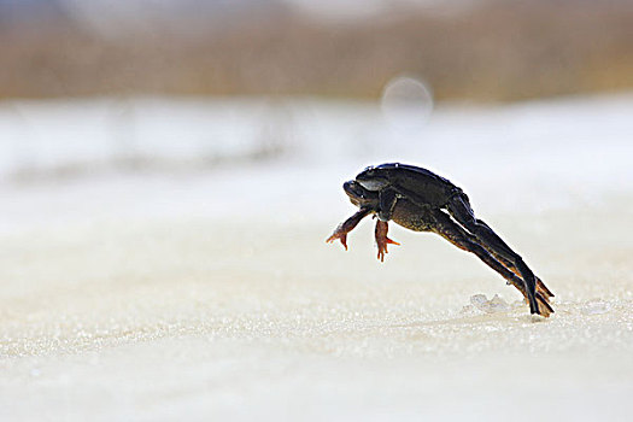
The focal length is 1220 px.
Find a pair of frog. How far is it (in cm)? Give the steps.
Pixel: (435, 216)
Edges: (356, 177), (551, 293)
Size in pixels = sqrt((551 - 356)^2 + (293 - 177)^2) = 227 px
True size ≈ 14.0 cm
Distance from the camera = focal length * true size / size in pixels = 1220 * 14.0 / 227 = 75.2 cm
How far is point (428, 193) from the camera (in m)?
0.749
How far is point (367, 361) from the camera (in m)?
0.664
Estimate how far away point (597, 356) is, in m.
0.653
